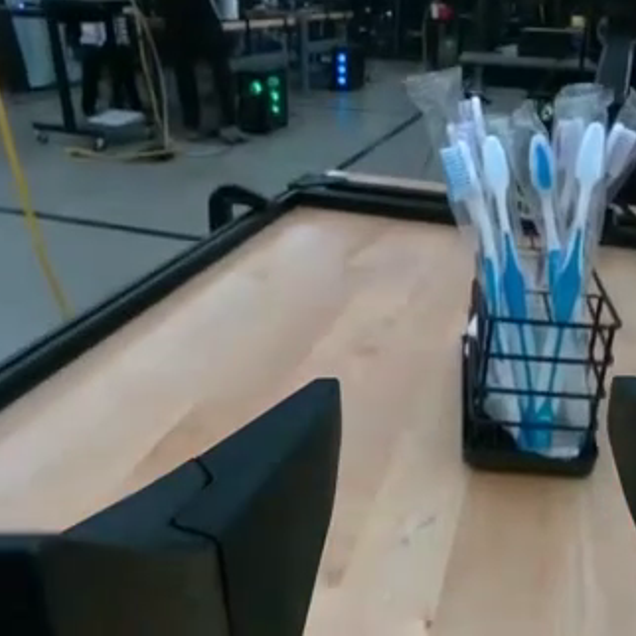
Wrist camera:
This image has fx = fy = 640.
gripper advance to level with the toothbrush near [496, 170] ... 0.25 m.
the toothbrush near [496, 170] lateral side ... Right.
